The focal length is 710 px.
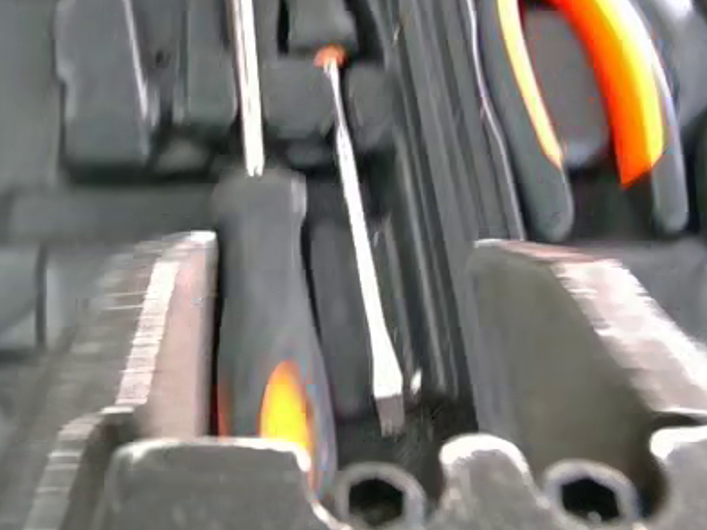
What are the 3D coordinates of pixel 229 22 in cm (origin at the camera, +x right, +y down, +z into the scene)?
(-3.1, -6.1, 17.7)

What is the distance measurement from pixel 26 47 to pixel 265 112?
2.61 inches

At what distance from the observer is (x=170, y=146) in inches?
6.61

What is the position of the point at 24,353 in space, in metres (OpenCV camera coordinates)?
(-0.069, 0.019, 0.147)

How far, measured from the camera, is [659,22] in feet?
0.672

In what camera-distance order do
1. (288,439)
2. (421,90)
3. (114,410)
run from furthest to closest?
(421,90)
(288,439)
(114,410)

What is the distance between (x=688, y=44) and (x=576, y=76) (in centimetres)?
3.5

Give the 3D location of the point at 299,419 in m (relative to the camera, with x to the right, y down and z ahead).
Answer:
(-0.011, 0.032, 0.147)

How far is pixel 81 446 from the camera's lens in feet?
0.213

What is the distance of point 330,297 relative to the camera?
0.549 ft

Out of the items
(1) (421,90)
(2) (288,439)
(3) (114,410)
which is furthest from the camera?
(1) (421,90)

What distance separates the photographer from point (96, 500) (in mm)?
62

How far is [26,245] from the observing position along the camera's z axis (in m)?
0.155

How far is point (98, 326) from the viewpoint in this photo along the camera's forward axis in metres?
0.071

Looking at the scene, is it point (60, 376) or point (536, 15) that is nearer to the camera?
point (60, 376)

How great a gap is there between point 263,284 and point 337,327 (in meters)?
0.022

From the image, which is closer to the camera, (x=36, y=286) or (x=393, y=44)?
(x=36, y=286)

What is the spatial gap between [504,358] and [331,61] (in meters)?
0.104

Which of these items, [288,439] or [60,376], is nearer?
[60,376]

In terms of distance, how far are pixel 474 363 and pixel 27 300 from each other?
0.097 m

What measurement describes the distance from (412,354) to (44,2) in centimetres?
13.2

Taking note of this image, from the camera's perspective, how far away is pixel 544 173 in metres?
0.177

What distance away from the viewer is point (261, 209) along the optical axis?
159mm
